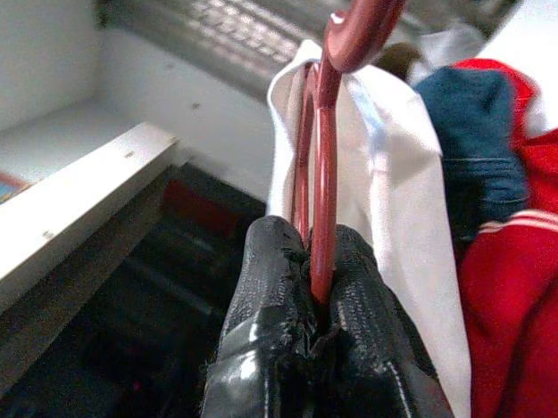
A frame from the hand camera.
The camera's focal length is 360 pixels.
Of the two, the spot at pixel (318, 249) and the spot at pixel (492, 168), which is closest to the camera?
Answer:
The spot at pixel (318, 249).
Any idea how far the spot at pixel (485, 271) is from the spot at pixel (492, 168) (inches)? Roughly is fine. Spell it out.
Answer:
Four inches.
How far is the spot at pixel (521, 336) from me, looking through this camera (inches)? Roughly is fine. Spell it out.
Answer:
Seven inches.
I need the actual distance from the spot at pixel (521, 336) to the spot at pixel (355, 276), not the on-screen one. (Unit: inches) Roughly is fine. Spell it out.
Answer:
Six inches.
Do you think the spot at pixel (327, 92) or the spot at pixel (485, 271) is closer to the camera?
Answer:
The spot at pixel (327, 92).
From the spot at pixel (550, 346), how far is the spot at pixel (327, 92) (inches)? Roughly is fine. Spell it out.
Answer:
Six inches.
